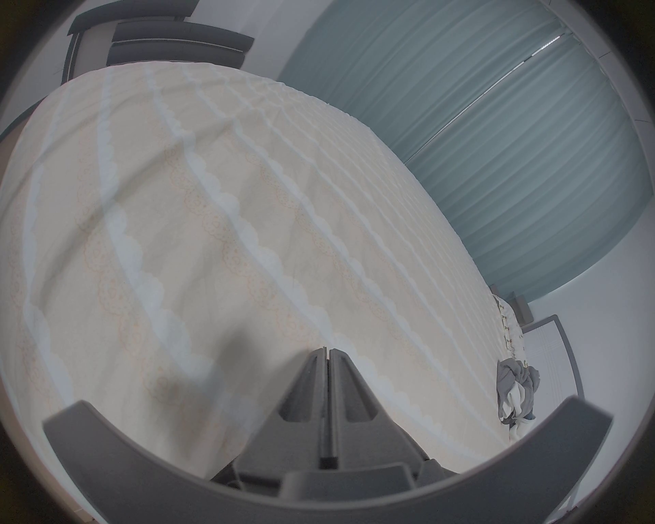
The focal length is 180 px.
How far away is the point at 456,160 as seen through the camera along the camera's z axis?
101.4cm

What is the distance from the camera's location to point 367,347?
0.142m

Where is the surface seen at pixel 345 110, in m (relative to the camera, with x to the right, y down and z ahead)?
(0.158, -1.322, 1.251)

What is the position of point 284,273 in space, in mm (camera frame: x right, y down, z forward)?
(-31, 8, 129)

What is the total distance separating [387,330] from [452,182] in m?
1.460

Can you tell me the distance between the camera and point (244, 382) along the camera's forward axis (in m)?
0.080

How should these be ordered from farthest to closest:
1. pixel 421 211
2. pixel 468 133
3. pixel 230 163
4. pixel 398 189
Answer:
pixel 468 133 → pixel 421 211 → pixel 398 189 → pixel 230 163

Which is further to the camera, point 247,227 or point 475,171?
point 475,171

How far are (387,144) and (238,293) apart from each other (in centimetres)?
157.7

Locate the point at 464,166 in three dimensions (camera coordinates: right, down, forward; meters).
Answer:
(1.015, -0.709, 1.006)

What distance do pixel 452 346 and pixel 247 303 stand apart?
1.032 ft

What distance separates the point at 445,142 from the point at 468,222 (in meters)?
0.637

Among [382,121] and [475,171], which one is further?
[382,121]

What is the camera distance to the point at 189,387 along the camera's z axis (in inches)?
2.48

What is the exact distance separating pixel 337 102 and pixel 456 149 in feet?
3.542

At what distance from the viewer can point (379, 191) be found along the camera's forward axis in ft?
1.145

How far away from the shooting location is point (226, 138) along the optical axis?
0.510 feet

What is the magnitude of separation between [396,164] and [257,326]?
87.2 cm

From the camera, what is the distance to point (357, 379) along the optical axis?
2.70 inches

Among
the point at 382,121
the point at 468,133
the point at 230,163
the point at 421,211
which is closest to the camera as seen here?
the point at 230,163

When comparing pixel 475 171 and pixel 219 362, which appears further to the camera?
pixel 475 171

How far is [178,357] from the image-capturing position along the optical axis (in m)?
0.067

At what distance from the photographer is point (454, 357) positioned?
0.230 meters
